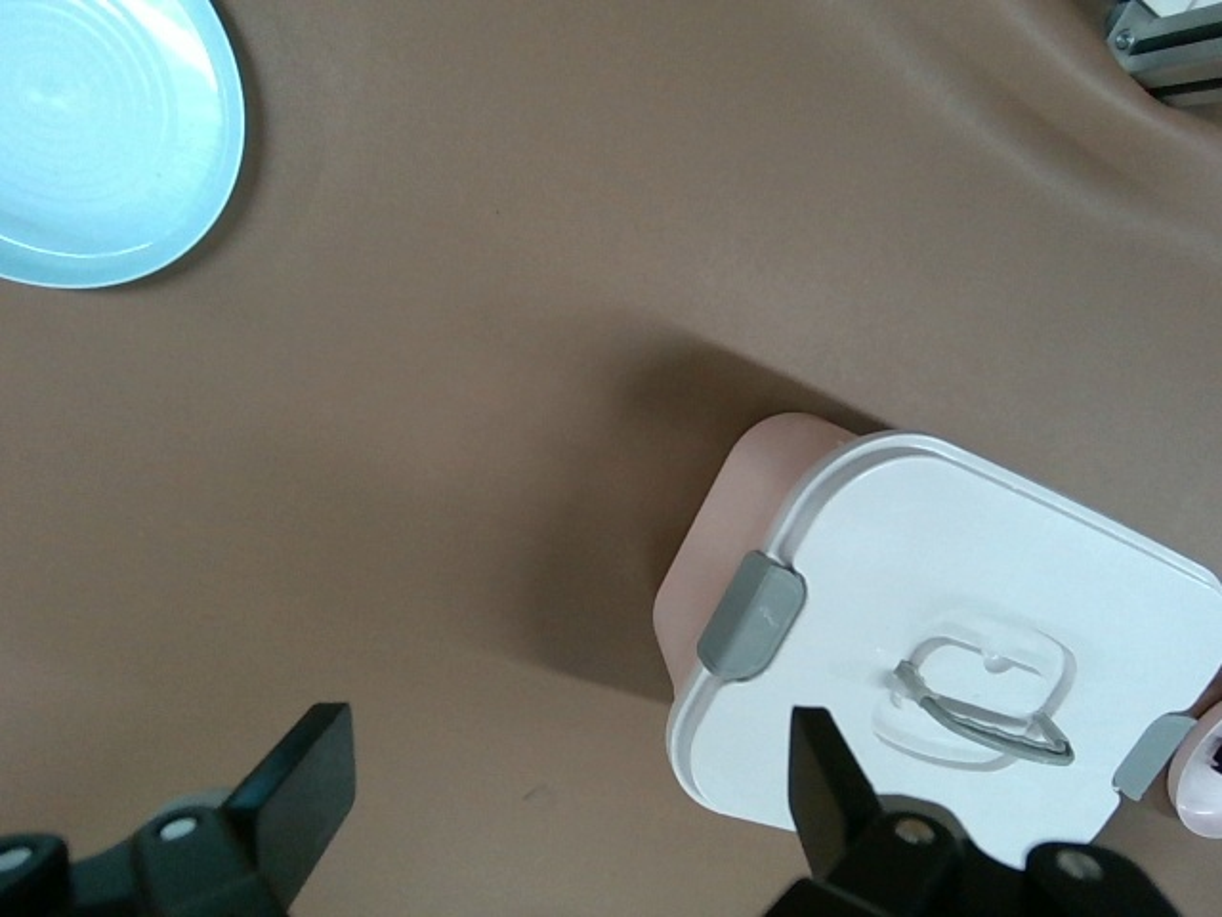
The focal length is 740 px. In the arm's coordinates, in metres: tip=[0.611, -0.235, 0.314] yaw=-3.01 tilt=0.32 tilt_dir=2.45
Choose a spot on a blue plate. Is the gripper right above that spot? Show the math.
Blue plate: at (121, 90)
Where the gripper would land: (486, 410)
Error right in the image ≈ -0.167 m
Error up in the image ≈ 0.176 m
Image right, in the arm's axes = (cos(yaw), sin(yaw)) = (cos(-3.01), sin(-3.01)) = (-0.991, -0.131)
Image up, in the arm's axes = (-sin(yaw), cos(yaw)) = (0.131, -0.991)
Move = error right × image right + error up × image up = -0.167 × (-0.991, -0.131) + 0.176 × (0.131, -0.991) = (0.189, -0.153) m
Target = tip + move = (0.611, -0.235) + (0.189, -0.153) = (0.800, -0.388) m
Length of the move = √(0.189² + (-0.153)²) = 0.243 m
Lined up (within 0.02 m)? 0.243 ≥ 0.02, so no
